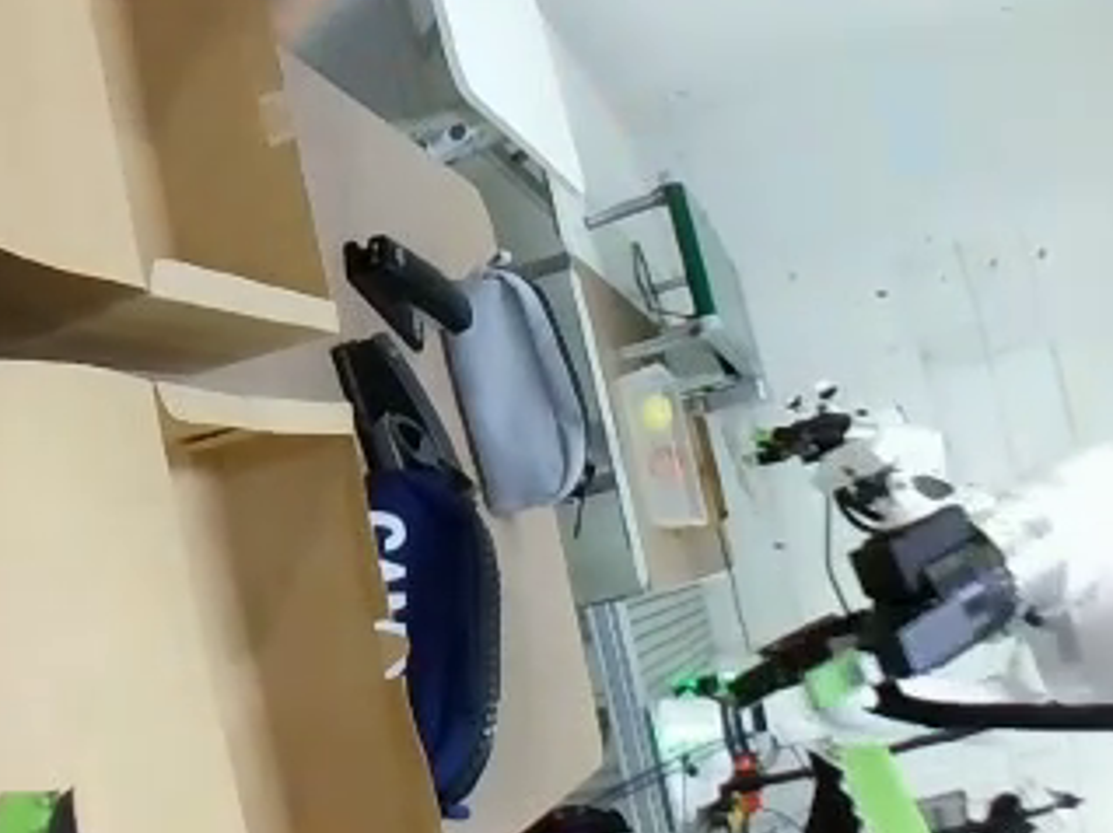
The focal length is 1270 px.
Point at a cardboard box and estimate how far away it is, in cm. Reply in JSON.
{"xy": [40, 43], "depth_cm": 42.9}
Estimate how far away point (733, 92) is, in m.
3.535
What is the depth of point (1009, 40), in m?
3.241
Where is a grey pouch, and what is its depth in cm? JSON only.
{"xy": [519, 393], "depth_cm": 112.8}
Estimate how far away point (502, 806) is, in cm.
93.7
